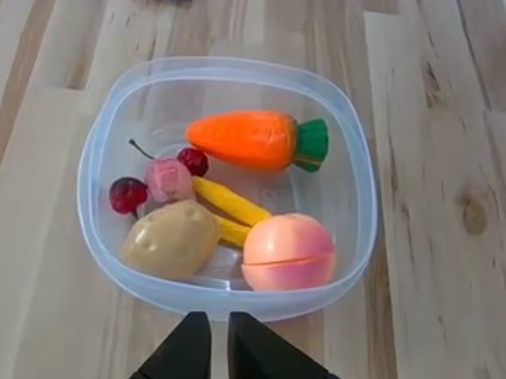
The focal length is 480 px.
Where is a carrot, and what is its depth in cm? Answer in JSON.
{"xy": [256, 138], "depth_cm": 30.3}
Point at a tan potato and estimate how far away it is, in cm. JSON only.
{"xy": [171, 243], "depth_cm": 27.1}
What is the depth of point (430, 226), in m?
0.33
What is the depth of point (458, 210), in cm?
33.9
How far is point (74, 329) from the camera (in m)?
0.28
